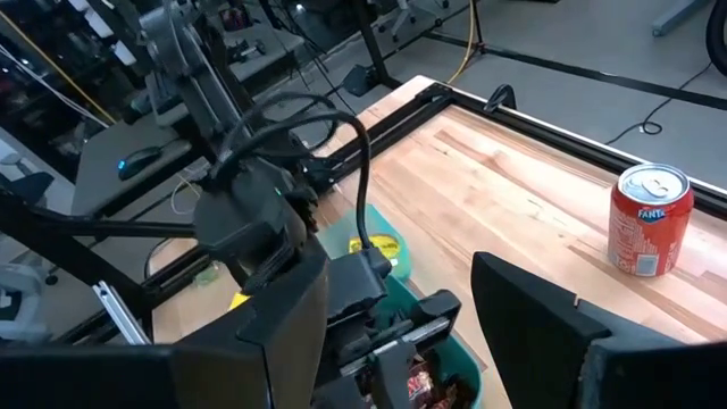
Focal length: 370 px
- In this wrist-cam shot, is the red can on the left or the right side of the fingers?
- Right
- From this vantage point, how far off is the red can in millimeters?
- 344mm
